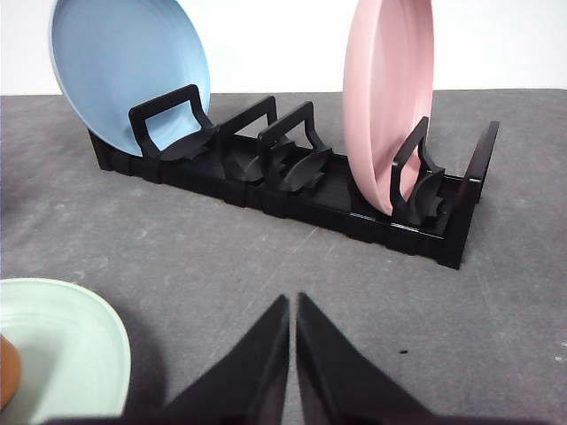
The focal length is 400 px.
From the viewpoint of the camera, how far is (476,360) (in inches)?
9.53

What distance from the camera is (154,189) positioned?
42.8 centimetres

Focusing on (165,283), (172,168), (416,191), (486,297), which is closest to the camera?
(486,297)

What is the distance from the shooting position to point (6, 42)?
68.7 centimetres

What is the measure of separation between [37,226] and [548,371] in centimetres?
41.8

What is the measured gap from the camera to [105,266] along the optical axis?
12.78 inches

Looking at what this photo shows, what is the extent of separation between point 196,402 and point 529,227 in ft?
1.19

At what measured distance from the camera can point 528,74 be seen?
0.66 metres

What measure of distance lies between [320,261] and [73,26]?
12.96 inches

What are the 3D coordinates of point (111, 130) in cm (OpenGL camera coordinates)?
(-18.9, 8.5, -42.2)

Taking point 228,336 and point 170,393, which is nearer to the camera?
point 170,393

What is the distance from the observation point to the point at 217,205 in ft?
1.30

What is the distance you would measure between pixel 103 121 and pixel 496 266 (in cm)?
39.3

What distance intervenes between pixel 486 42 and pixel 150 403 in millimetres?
682

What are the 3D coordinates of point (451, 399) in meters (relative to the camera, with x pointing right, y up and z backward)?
(0.088, -0.104, -0.222)

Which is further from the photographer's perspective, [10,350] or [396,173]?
[396,173]

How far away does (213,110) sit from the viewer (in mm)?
633

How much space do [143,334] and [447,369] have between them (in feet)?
0.63

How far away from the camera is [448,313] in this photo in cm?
27.3

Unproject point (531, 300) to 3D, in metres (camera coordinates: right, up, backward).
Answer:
(0.168, -0.062, -0.281)

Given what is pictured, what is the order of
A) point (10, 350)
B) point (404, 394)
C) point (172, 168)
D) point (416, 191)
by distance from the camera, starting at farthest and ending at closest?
point (172, 168) > point (416, 191) > point (10, 350) > point (404, 394)

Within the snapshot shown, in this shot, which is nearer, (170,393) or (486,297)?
(170,393)

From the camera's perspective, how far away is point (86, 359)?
0.24 meters
